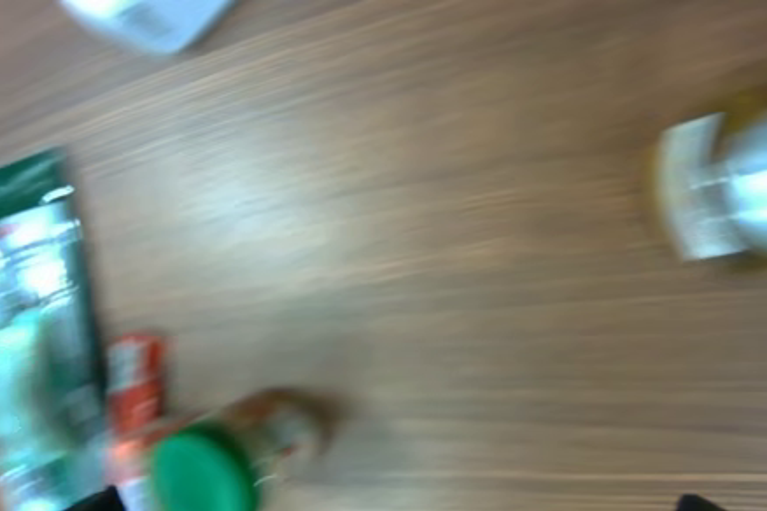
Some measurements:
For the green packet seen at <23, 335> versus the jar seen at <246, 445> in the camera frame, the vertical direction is up.
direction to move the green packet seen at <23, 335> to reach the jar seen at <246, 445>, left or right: right
